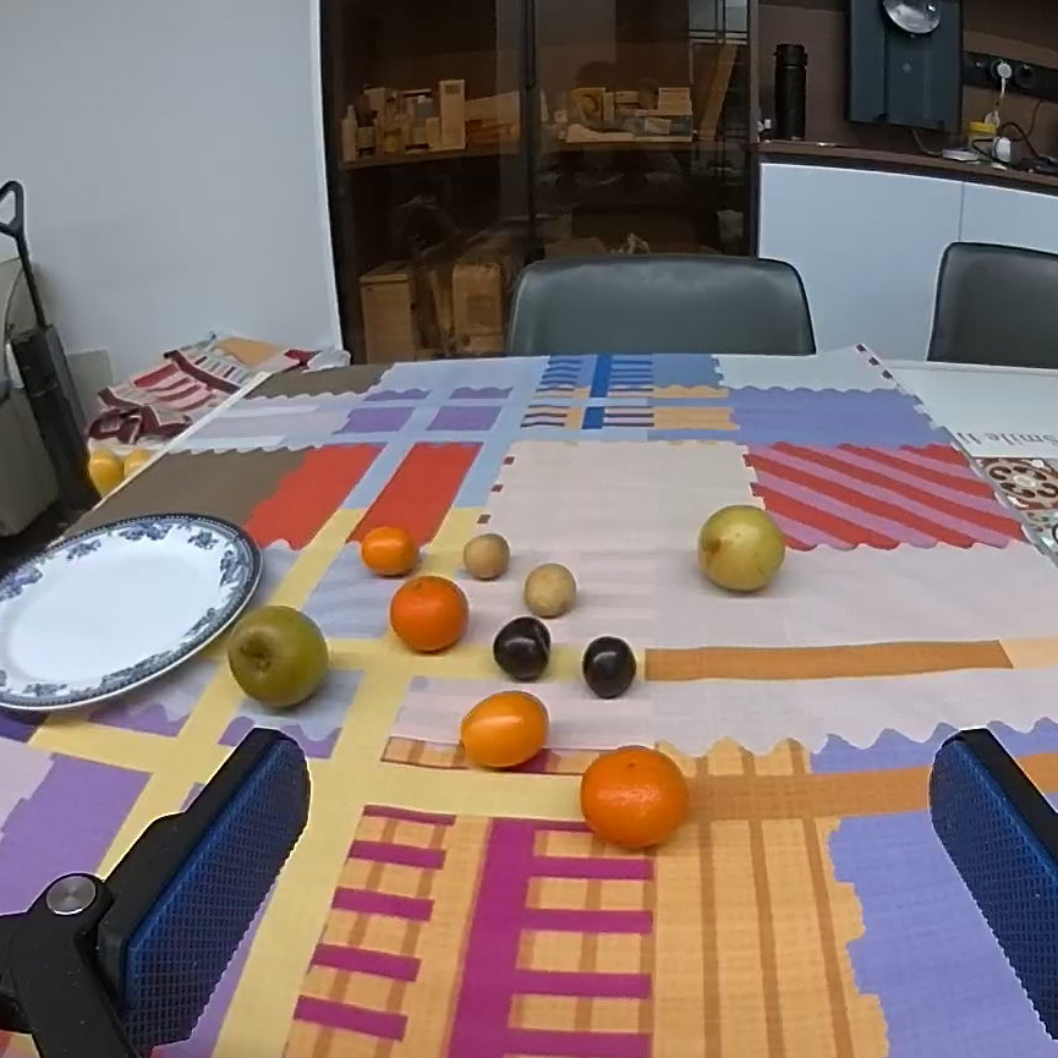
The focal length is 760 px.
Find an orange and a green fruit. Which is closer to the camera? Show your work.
Orange: pixel (632, 790), depth ≈ 25.6 cm
Green fruit: pixel (279, 658), depth ≈ 31.4 cm
Comparison: 25.6 < 31.4
Closer: orange
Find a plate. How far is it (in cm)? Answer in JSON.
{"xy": [109, 608], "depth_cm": 39.3}
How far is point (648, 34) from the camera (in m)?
1.323
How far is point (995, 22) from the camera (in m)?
1.367
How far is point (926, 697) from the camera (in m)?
0.336
